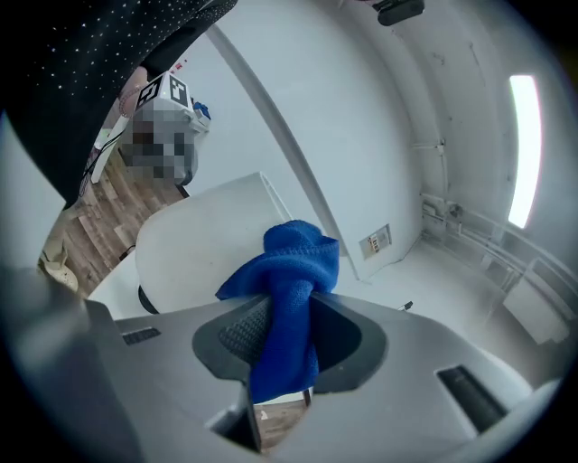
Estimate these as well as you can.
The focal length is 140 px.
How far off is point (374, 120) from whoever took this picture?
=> around 124.4 cm
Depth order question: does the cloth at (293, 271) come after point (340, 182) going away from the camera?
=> nope
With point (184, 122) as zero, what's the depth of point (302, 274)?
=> around -7.6 cm
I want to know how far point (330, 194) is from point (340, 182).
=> around 19.0 cm
